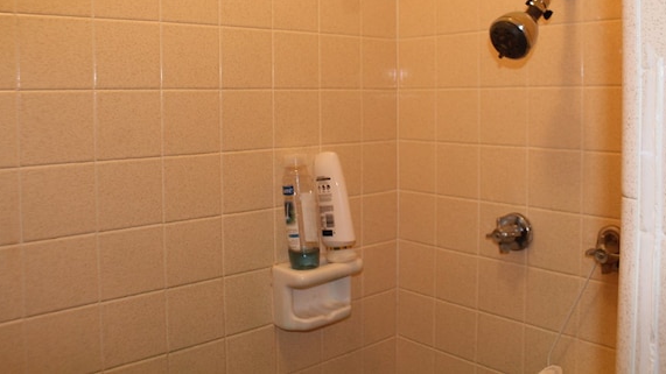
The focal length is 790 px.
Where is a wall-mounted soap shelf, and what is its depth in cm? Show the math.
Location: (313, 295)
Endpoints: (274, 309), (360, 269)
Size in pixels = sqrt((360 - 274)^2 + (309 - 269)^2) = 95 px
Real size ≈ 16.9 cm
Depth = focal length * real size / size in pixels = 790 * 16.9 / 95 = 140.5 cm
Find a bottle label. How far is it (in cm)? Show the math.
Location: (326, 206)
Endpoints: (323, 177), (328, 237)
Size in pixels = sqrt((328 - 323)^2 + (237 - 177)^2) = 60 px
Real size ≈ 10.6 cm
Depth = focal length * real size / size in pixels = 790 * 10.6 / 60 = 139.6 cm
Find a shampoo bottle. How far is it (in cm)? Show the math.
Location: (301, 214)
Endpoints: (294, 155), (306, 268)
Size in pixels = sqrt((306 - 294)^2 + (268 - 155)^2) = 114 px
Real size ≈ 20.0 cm
Depth = focal length * real size / size in pixels = 790 * 20.0 / 114 = 138.6 cm
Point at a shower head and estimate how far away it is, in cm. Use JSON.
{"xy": [526, 21], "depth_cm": 122.3}
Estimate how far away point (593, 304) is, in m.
1.307
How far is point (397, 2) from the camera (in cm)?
161.4
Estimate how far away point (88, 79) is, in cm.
120.4
